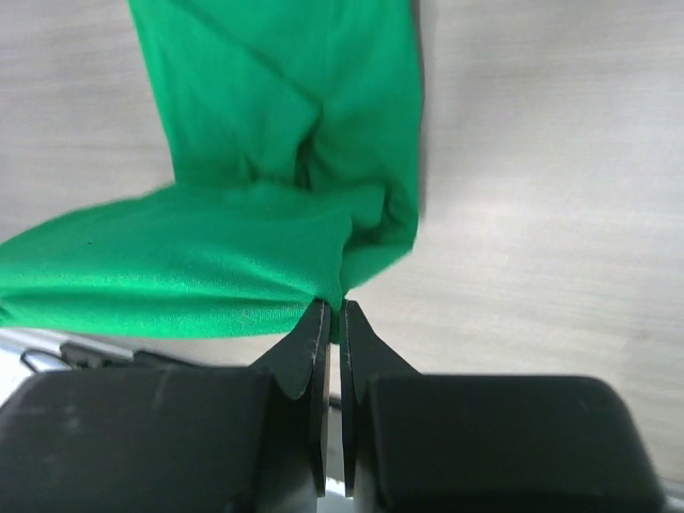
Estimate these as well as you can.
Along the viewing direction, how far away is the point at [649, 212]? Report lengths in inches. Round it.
9 inches, roughly.
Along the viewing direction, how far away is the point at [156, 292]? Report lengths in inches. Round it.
7 inches, roughly.
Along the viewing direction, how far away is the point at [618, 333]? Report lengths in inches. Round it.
11 inches, roughly.
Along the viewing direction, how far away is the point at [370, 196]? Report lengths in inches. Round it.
11 inches, roughly.
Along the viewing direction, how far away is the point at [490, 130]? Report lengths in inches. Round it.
10 inches, roughly.
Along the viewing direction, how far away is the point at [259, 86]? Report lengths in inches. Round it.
11 inches, roughly.
